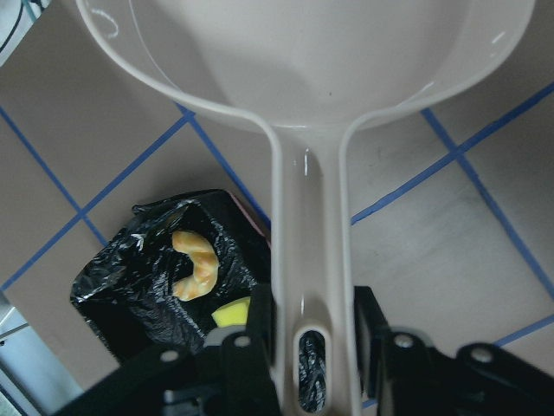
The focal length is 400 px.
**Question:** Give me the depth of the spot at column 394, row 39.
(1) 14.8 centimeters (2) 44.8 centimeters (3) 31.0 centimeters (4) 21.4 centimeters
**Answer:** (4) 21.4 centimeters

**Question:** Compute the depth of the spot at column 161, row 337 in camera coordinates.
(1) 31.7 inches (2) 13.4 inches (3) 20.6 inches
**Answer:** (3) 20.6 inches

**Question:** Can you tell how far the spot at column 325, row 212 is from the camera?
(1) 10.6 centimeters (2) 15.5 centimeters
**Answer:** (2) 15.5 centimeters

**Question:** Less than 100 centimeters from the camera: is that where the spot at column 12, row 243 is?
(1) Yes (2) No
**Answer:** (1) Yes

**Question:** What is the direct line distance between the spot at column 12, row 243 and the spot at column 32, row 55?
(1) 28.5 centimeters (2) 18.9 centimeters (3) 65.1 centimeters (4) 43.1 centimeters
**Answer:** (1) 28.5 centimeters

